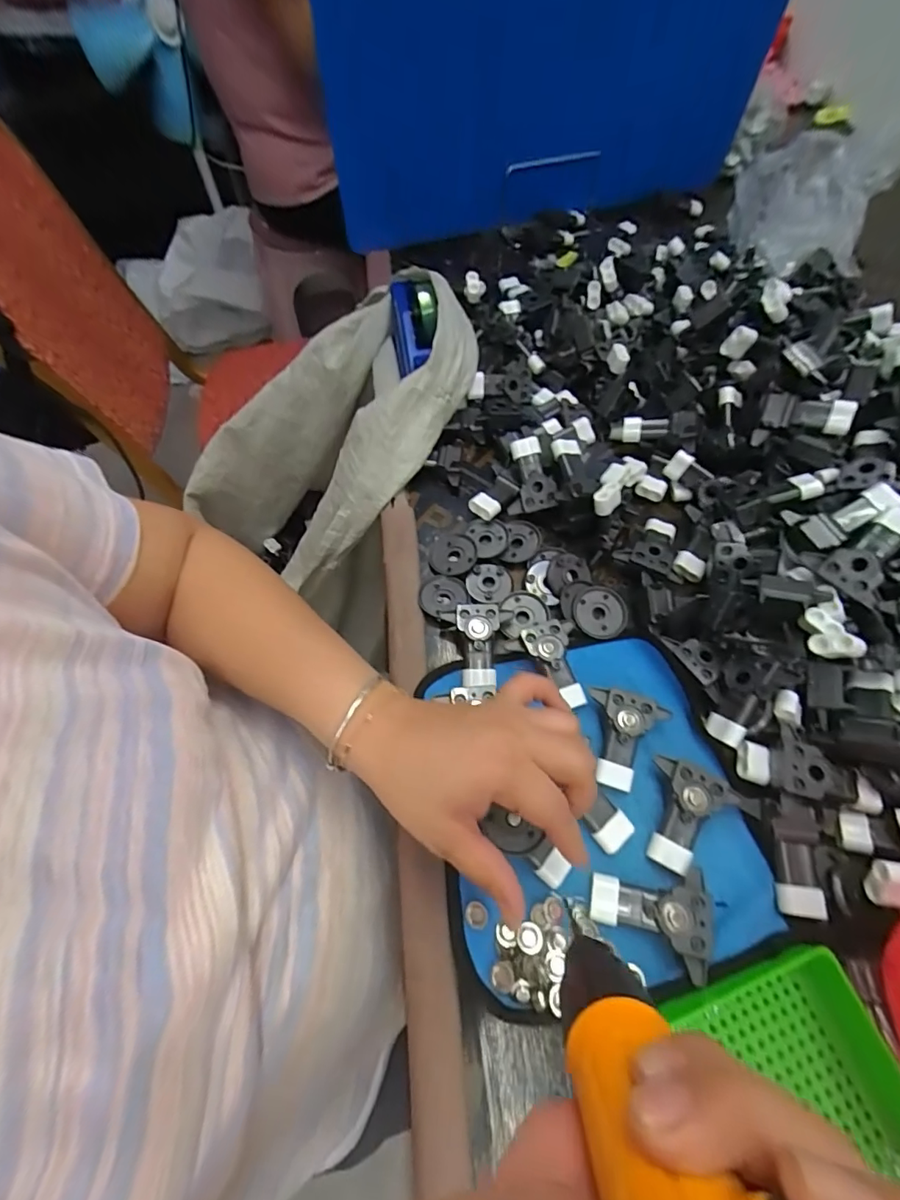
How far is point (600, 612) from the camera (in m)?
0.39
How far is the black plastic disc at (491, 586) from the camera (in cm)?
40.8
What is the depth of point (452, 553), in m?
0.41
